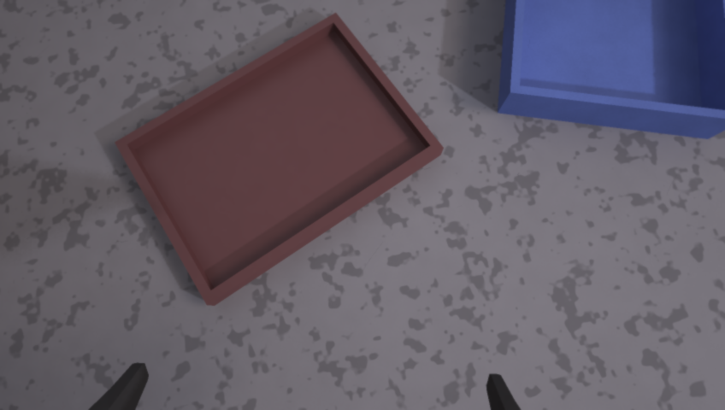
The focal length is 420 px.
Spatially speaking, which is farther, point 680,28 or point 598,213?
point 680,28

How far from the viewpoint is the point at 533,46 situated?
23.9 centimetres

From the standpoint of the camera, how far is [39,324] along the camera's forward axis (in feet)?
0.68

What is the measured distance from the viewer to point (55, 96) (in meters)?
0.24

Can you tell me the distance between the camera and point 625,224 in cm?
21.5

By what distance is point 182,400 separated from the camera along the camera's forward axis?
7.76 inches

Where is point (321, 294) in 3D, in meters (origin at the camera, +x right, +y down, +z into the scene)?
(-0.020, 0.045, 0.209)

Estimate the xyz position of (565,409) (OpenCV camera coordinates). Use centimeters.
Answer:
(9.4, 9.5, 19.3)

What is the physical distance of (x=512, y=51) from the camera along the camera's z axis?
21.8 cm

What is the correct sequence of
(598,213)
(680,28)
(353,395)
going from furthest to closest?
(680,28) → (598,213) → (353,395)

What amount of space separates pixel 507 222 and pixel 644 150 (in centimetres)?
8.6

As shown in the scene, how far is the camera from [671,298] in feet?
0.67

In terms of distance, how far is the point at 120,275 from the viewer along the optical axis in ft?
0.70

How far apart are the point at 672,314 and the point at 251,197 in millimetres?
218

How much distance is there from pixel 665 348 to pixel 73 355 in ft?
0.94

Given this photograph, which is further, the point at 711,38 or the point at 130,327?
the point at 711,38

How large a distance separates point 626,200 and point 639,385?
9.1 centimetres

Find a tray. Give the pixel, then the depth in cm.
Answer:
(275, 155), 22.5 cm
